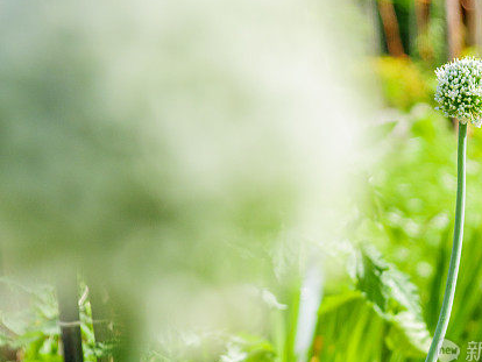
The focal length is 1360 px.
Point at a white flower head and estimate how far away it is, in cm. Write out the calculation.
Pixel: (467, 90)
Edges: (456, 59), (477, 126)
Size in the image = √((477 − 456)² + (126 − 59)²) = 70 px
Real size ≈ 6.0 cm
Depth = focal length × real size / size in the image = 1360 × 6.0 / 70 = 116.6 cm
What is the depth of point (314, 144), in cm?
98.7
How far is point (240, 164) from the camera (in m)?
0.968
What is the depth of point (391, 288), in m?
1.400
